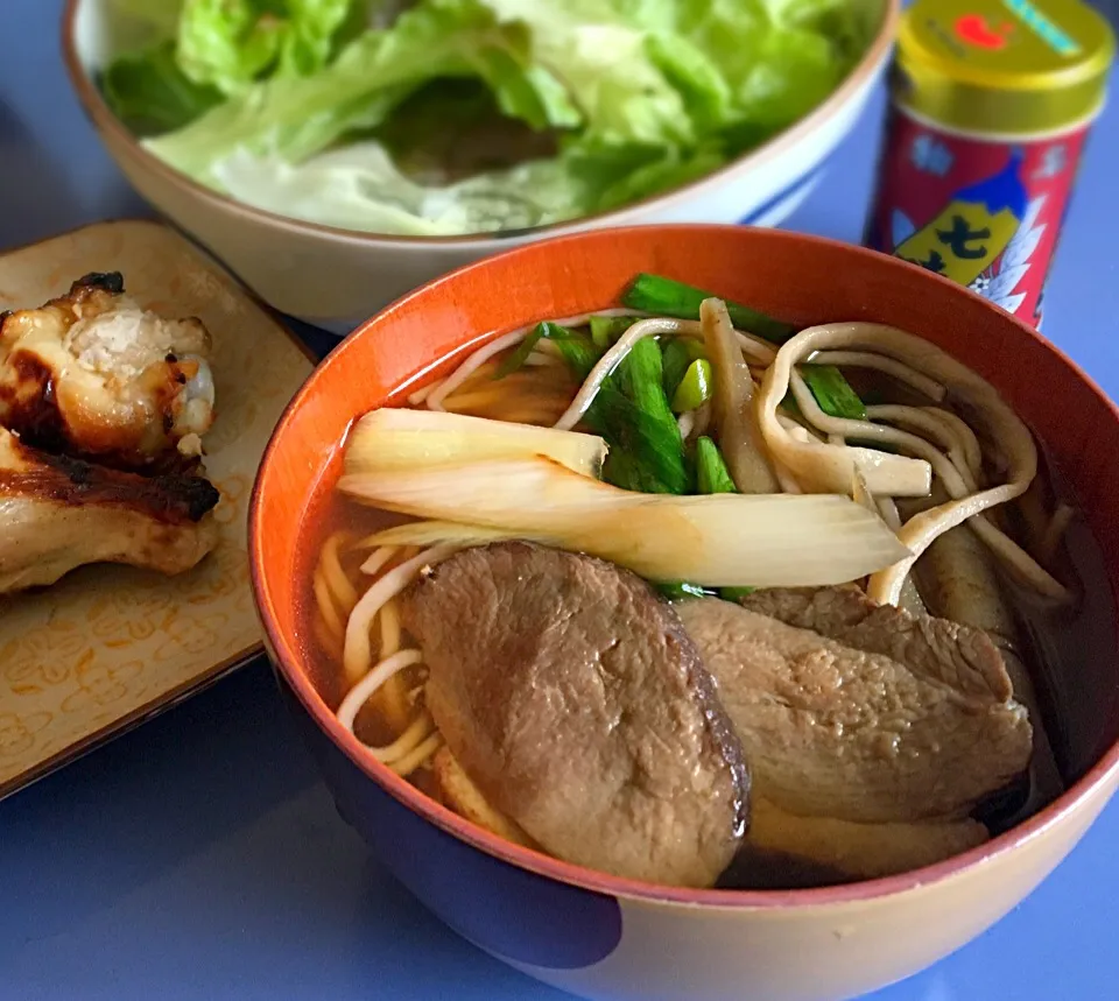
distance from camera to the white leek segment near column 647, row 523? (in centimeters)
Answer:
It's about 27.9 cm away.
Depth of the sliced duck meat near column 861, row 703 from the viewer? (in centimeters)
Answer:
Maybe 26.3 cm.
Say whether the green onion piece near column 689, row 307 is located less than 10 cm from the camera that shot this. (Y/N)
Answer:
N
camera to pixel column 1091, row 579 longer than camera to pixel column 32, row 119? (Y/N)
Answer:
N
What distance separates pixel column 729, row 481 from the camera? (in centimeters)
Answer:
The depth is 29.3 cm.
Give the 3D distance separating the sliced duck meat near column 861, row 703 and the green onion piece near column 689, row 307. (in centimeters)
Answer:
Just about 8.4 cm.
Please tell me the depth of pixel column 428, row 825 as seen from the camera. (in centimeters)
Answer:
Maybe 23.0 cm.
